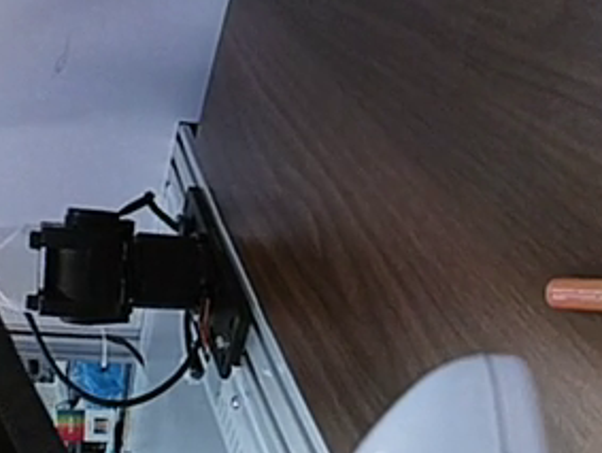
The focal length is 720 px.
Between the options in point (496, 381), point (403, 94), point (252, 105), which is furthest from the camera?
point (252, 105)

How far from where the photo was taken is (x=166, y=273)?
57.6cm

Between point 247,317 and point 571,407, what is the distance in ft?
1.056

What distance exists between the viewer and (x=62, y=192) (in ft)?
2.483

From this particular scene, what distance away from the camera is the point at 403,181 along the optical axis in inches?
13.44

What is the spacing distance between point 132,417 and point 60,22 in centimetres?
52.1

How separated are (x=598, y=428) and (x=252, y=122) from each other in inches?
15.40

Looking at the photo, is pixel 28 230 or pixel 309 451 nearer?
pixel 309 451

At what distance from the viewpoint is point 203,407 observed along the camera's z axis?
61.6cm

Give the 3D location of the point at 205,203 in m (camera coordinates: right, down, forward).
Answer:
(-0.086, -0.021, 0.651)

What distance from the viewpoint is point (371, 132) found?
0.373m

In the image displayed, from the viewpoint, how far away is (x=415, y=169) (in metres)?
0.332

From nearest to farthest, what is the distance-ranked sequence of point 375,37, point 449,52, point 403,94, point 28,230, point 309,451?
point 449,52, point 403,94, point 375,37, point 309,451, point 28,230

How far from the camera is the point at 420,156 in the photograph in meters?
0.327

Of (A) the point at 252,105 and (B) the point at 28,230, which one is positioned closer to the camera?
(B) the point at 28,230

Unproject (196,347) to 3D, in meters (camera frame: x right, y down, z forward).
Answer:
(-0.090, 0.104, 0.615)

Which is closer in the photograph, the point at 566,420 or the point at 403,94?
the point at 566,420

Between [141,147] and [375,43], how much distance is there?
0.432m

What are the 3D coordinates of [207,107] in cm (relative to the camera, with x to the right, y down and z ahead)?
(-8.9, -11.1, 67.3)

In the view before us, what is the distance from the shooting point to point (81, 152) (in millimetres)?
737

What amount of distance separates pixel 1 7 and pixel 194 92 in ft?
0.718

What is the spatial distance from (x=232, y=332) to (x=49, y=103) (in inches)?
13.05

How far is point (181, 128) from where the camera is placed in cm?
74.6
